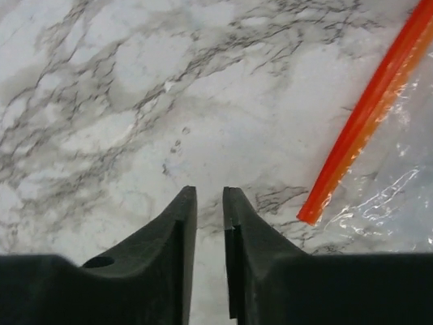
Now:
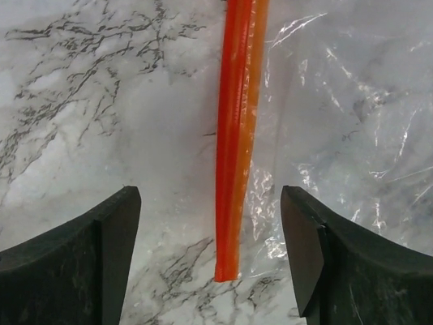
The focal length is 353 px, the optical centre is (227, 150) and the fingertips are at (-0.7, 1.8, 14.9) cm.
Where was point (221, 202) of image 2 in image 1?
[327, 169]
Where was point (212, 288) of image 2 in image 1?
[288, 229]
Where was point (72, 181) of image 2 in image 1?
[234, 96]
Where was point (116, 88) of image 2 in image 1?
[297, 45]
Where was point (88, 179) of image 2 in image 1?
[245, 100]
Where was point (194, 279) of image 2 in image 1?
[278, 214]
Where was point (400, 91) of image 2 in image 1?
out of view
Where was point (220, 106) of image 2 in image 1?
[366, 90]
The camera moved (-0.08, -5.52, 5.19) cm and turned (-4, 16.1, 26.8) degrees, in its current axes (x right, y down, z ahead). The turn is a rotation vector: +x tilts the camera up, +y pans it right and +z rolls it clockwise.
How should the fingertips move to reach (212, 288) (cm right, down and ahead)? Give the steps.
Match in image 1: (288, 229)
Lens distortion: small
Corrected for the turn = (288, 229) rotated by (4, -16.1, -26.8) degrees = (214, 191)
Parallax in y = 191 - 288 = -97 px
Pixels from centre = 191 - 150 = 41 px
Depth = (focal length · move down - pixels from centre · move ahead) / parallax = (353 · (-5.52) - 41 · 5.19) / (-97) = (-1948.56 - 212.79) / (-97) = -2161.35 / (-97) = 22.3 cm
Right of the camera = (x - centre x) · depth / focal length = (212 - 227) · 22.3 / 353 = -0.9 cm
Down from the camera = (y - centre y) · depth / focal length = (288 - 150) · 22.3 / 353 = 8.7 cm
Offset = (right, down, depth) - fingertips = (-0.9, 8.7, 22.3) - (-0.7, 1.8, 14.9) = (-0.2, 6.9, 7.4) cm
Between the fingers? no
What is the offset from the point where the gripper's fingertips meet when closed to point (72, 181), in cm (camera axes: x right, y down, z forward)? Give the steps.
Match in image 1: (234, 96)
Lens distortion: small
Corrected for the turn = (234, 96) rotated by (4, -16.1, -26.8) degrees = (103, 95)
Parallax in y = 95 - 181 = -86 px
Pixels from centre = 95 - 150 = -55 px
Depth = (focal length · move down - pixels from centre · move ahead) / parallax = (353 · (-5.52) - (-55) · 5.19) / (-86) = (-1948.56 - (-285.45)) / (-86) = -1663.11 / (-86) = 19.3 cm
Right of the camera = (x - centre x) · depth / focal length = (72 - 227) · 19.3 / 353 = -8.5 cm
Down from the camera = (y - centre y) · depth / focal length = (181 - 150) · 19.3 / 353 = 1.7 cm
Offset = (right, down, depth) - fingertips = (-8.5, 1.7, 19.3) - (-0.7, 1.8, 14.9) = (-7.8, -0.1, 4.4) cm
Between the fingers? no
